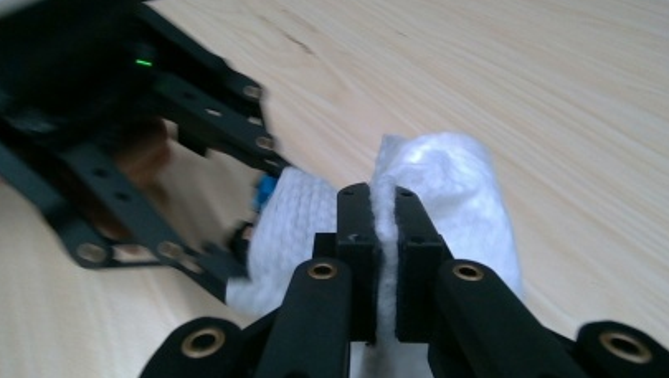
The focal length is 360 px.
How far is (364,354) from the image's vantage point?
0.08 metres

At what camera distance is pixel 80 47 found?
0.367 feet

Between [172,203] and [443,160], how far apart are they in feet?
0.56

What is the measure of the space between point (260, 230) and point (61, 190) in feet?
0.23

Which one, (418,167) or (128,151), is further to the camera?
(128,151)

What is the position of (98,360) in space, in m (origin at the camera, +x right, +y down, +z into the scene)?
(-0.104, 0.076, 0.158)

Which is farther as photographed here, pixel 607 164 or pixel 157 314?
pixel 607 164

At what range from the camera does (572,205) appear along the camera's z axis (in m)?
0.20

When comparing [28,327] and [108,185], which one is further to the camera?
[28,327]

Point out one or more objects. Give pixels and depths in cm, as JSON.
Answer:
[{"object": "white wipe", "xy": [450, 187], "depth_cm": 9.8}]

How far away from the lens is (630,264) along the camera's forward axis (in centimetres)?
17.5

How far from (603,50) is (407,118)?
0.19 meters

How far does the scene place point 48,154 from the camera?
11.6 centimetres

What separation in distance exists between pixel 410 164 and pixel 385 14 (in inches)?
11.76

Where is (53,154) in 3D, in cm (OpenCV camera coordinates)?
(-9.0, -1.1, 11.5)

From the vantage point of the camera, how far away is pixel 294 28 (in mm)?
336

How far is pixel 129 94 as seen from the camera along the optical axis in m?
0.13

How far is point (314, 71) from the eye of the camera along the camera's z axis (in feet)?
0.95
